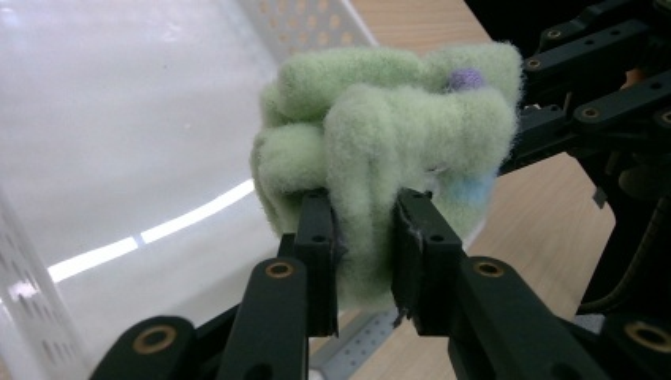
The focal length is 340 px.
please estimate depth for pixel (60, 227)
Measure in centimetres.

16.6

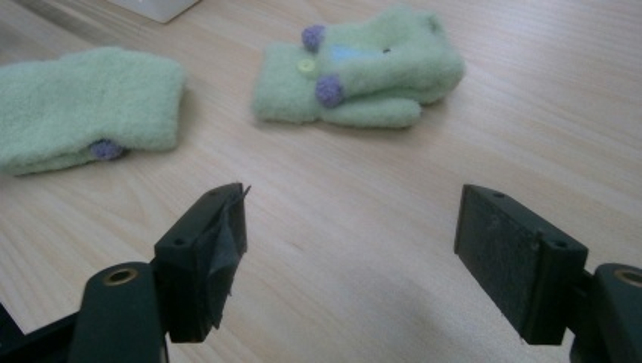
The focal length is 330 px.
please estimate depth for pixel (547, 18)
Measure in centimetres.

20.8

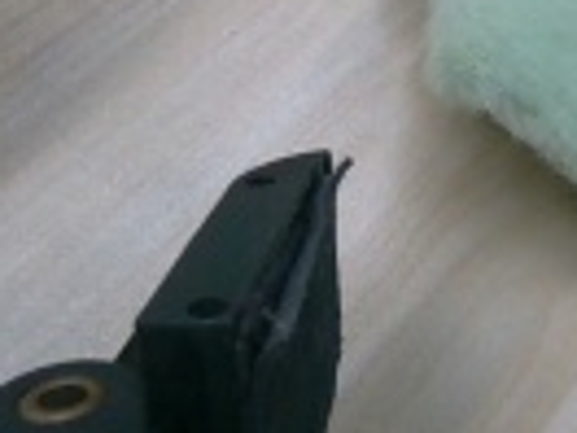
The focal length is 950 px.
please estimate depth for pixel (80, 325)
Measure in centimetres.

14.2

